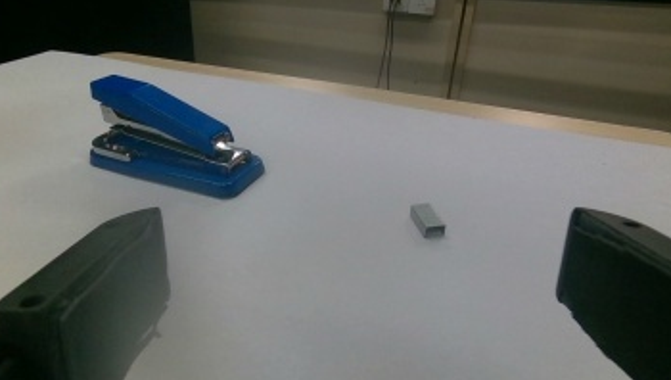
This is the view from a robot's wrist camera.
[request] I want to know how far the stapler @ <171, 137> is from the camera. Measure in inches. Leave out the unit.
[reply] 11.5
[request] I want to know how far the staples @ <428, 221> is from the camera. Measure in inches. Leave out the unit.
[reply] 9.8
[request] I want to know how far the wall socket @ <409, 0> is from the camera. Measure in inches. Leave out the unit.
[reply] 54.2
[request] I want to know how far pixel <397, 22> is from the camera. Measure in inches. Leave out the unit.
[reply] 55.9
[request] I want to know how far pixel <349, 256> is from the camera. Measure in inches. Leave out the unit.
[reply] 9.1
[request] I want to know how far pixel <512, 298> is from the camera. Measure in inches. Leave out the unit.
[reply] 8.1
